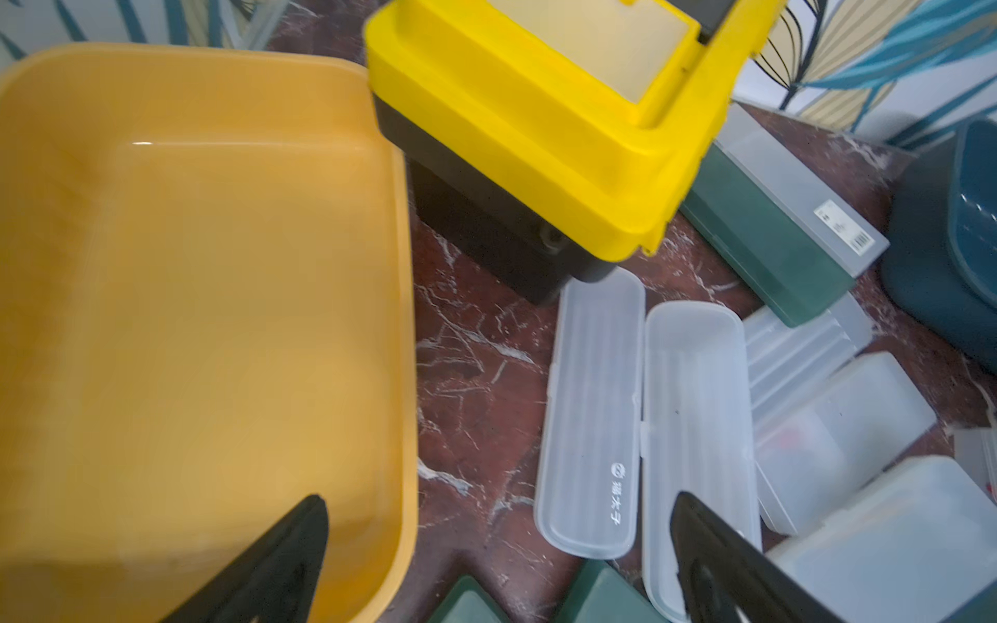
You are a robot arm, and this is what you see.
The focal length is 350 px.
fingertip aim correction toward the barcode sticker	right: 33.6 cm, then up: 1.0 cm
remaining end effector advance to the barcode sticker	29.4 cm
